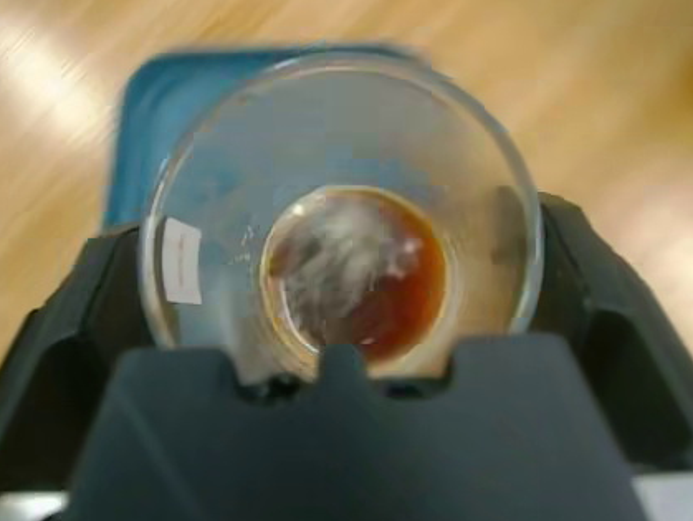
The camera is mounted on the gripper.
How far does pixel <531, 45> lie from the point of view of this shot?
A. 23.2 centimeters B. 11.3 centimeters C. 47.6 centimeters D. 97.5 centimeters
A

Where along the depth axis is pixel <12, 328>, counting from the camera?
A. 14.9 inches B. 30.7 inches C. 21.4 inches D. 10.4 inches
D

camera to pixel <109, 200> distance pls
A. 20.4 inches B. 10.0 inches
B

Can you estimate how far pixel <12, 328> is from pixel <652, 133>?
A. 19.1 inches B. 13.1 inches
B

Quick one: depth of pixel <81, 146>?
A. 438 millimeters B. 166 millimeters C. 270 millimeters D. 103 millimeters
C

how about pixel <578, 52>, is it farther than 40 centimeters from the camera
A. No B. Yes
A

